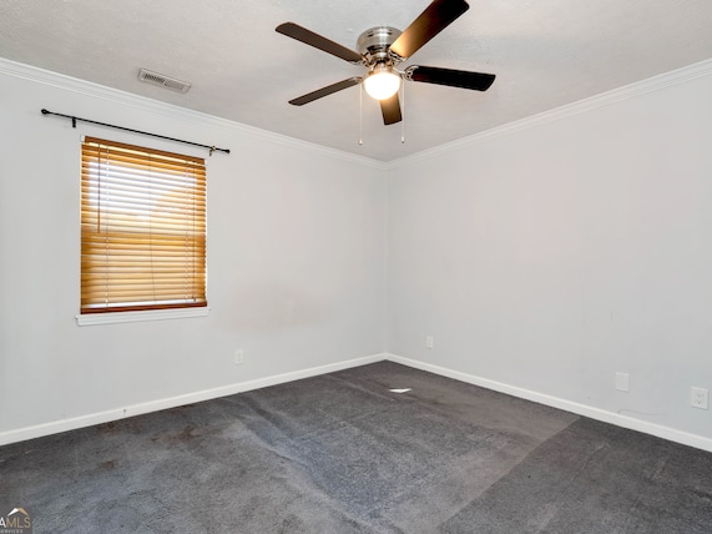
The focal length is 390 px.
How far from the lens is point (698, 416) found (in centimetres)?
256

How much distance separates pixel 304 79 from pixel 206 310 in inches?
80.1

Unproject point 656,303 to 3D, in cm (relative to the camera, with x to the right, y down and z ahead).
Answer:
(210, 26, 274)

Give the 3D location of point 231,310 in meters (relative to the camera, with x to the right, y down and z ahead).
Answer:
(-1.14, 0.39, 3.52)

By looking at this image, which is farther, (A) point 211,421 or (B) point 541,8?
(A) point 211,421

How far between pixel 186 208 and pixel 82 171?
754 millimetres

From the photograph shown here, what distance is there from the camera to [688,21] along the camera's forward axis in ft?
6.78

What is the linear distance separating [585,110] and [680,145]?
71cm

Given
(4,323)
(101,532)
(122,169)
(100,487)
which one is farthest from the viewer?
(122,169)

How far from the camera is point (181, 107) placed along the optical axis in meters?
3.19

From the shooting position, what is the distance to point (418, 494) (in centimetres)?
202

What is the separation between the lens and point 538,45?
7.47ft

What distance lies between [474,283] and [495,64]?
204cm

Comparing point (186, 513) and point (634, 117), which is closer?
point (186, 513)

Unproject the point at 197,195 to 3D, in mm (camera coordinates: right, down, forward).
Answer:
(-1369, -619, 3337)

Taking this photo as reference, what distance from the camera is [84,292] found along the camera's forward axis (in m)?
2.80

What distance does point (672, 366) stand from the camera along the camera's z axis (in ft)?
8.77

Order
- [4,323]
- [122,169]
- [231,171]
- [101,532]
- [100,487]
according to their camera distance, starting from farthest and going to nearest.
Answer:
[231,171] → [122,169] → [4,323] → [100,487] → [101,532]

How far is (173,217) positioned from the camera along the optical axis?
10.5ft

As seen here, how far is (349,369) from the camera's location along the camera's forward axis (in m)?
4.36

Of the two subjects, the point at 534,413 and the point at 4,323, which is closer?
the point at 4,323

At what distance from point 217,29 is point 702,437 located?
12.7 ft

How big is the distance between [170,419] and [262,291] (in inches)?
52.3
